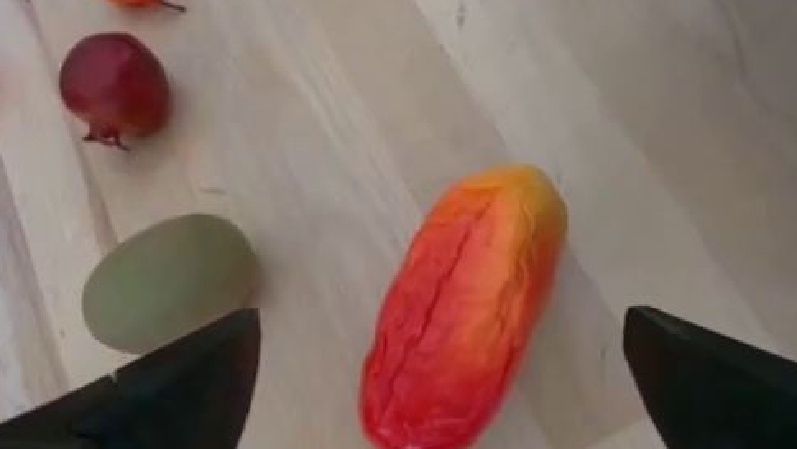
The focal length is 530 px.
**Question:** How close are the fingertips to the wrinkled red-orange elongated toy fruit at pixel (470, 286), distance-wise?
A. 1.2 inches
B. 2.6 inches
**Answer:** B. 2.6 inches

